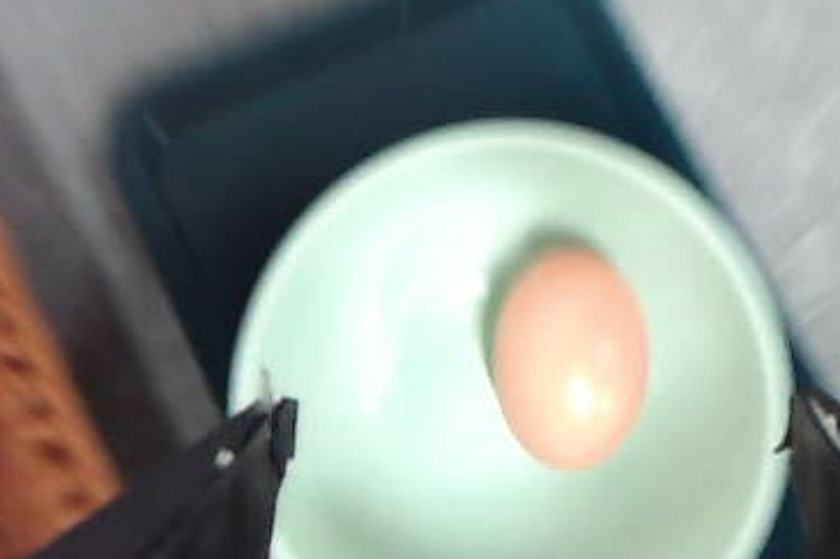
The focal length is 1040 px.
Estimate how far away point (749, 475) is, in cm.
26.5
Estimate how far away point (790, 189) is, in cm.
35.0
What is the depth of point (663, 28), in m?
0.359
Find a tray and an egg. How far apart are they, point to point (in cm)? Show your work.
Tray: at (235, 139), depth ≈ 32.4 cm
Egg: at (569, 346), depth ≈ 30.9 cm
Offset in the image plane ≈ 12.0 cm
Depth offset = 32.4 − 30.9 = 1.5 cm
Distance = √(offset in the image plane² + depth offset²) = √(12.0² + 1.5²) = 12.1 cm
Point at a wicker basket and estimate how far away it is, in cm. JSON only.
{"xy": [5, 463], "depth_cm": 26.0}
